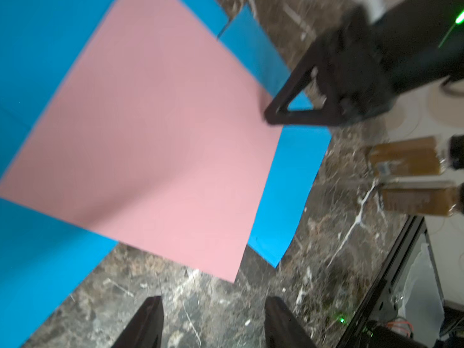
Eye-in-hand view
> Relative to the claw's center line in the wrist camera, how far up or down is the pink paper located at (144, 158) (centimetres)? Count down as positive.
-3.1
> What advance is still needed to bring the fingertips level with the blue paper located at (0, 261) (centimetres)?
3.0
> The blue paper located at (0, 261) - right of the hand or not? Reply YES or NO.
NO
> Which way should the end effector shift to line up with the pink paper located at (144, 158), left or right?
left
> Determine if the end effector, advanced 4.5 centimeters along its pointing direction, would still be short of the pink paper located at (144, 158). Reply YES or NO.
YES
